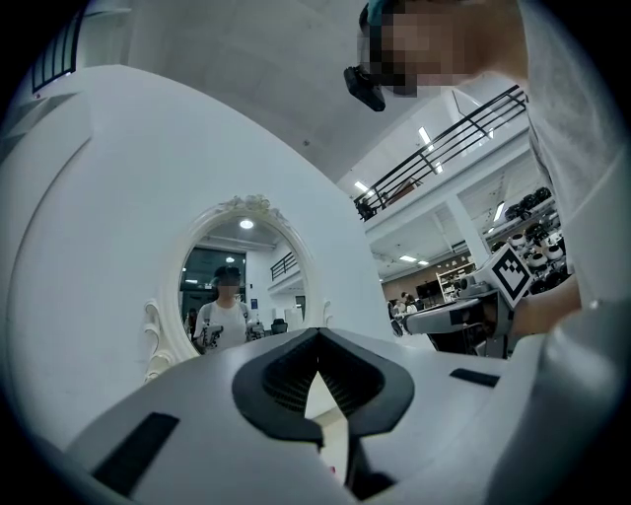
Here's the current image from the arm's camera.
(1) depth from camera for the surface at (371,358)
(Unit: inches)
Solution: 2.6in
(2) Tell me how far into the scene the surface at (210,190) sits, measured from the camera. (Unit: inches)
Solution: 18.7in
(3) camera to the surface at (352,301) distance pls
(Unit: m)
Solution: 0.735m
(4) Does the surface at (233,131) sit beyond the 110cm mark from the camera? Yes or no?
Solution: no
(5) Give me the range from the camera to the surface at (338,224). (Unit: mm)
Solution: 942mm
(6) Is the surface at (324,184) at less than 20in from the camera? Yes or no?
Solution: no
